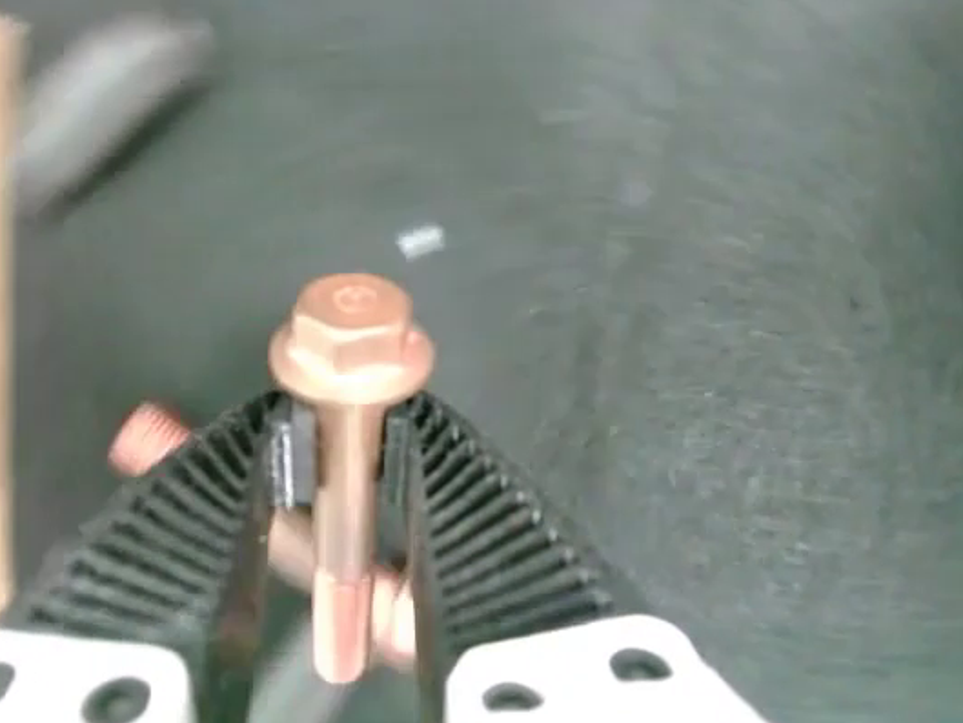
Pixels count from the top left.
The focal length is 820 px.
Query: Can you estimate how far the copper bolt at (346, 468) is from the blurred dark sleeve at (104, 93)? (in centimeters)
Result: Around 8.4 cm.
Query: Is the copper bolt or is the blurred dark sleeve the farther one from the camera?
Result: That's the blurred dark sleeve.
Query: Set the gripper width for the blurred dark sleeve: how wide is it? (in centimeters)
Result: Somewhere near 2.2 cm.
